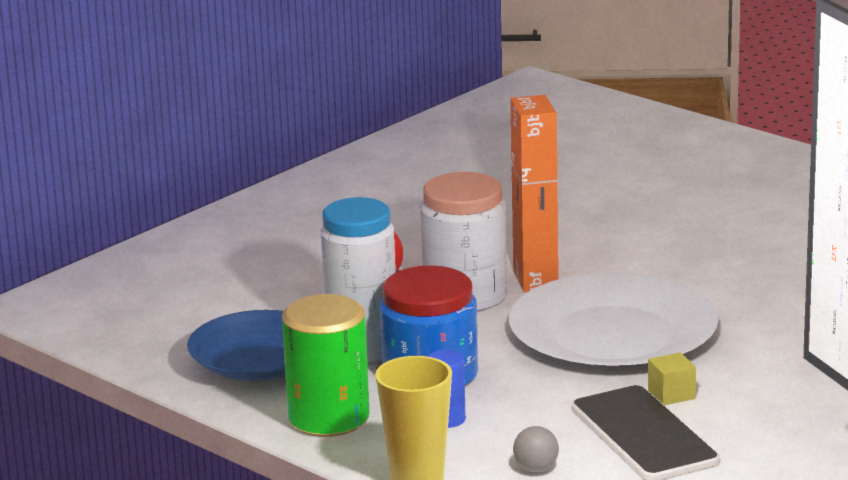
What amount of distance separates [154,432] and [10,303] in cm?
37.3

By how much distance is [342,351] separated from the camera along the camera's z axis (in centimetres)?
217.3

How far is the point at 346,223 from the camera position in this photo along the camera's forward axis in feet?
7.454

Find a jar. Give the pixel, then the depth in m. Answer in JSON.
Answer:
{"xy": [429, 315], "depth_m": 2.238}

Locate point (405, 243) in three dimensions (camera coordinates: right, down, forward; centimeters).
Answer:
(-1.9, 0.4, 258.2)

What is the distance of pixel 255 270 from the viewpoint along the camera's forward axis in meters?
2.533

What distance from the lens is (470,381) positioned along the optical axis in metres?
2.296

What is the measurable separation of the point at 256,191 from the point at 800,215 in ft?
1.948

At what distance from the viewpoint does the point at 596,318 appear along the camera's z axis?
239.9 cm

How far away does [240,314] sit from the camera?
2.384 m

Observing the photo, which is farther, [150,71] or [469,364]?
[150,71]

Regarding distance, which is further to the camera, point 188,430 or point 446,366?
point 188,430

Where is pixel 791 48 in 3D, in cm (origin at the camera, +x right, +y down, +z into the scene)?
(75.7, -39.5, 508.4)

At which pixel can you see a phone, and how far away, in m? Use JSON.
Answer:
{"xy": [645, 433], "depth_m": 2.179}

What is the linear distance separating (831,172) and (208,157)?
95.0 centimetres

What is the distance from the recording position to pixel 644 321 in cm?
239.0

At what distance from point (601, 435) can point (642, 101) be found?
32.41 inches

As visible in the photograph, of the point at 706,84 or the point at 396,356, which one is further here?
the point at 706,84

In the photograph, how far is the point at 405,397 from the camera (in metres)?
2.067
